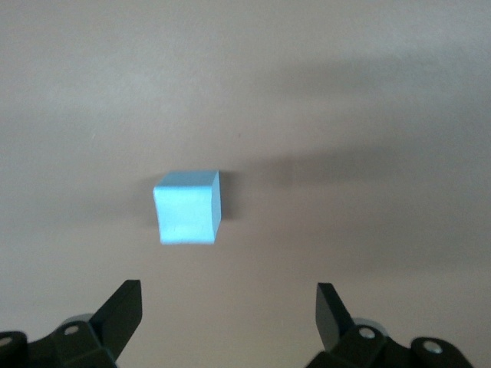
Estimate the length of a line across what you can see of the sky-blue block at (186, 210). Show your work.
Actual size ≈ 7.8 cm
Edges: (186, 172), (187, 242)
Size in the image = √((187 - 186)² + (242 - 172)²) = 70 px
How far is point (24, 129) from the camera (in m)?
0.327
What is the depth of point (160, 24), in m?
0.291
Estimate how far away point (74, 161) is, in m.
0.338
